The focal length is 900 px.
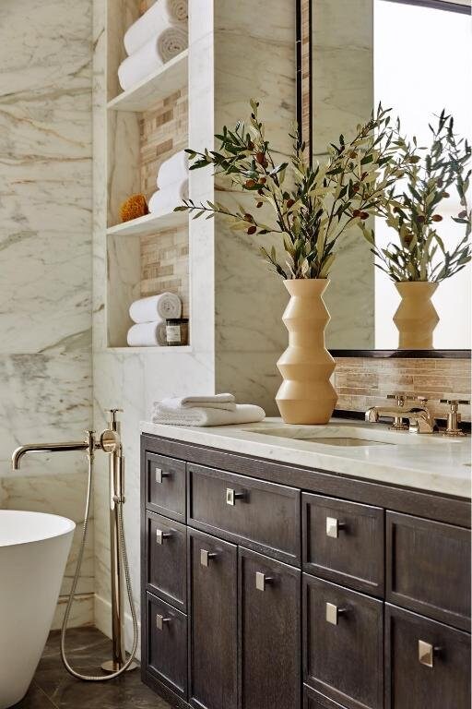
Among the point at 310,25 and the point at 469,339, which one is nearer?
the point at 469,339

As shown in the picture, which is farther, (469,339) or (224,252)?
(224,252)

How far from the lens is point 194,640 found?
246 centimetres

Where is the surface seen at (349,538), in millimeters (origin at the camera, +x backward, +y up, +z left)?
(-1807, -369, -228)

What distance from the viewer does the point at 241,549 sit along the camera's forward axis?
7.26 ft

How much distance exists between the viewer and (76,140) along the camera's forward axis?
12.8 feet

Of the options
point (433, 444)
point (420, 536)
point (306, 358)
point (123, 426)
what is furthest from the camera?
point (123, 426)

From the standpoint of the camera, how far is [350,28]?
2.76 meters

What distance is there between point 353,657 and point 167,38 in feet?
7.77

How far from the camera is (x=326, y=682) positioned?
188 centimetres

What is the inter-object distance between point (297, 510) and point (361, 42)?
149cm

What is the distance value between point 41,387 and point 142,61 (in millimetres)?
1388

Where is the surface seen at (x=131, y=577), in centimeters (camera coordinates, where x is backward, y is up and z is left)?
(-352, -87, 41)

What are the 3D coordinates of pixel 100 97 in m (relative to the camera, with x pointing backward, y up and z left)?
(-3.84, 1.09, 0.58)

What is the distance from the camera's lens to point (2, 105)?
376cm

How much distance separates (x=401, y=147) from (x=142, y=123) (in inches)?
64.0

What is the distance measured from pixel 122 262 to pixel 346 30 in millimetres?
1430

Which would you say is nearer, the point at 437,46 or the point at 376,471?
the point at 376,471

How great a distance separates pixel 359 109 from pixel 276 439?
1.10 meters

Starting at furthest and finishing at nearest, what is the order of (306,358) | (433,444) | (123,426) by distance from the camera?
(123,426) → (306,358) → (433,444)

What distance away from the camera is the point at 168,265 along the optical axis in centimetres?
358

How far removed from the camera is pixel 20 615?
287cm

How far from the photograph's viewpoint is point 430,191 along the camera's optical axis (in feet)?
7.92
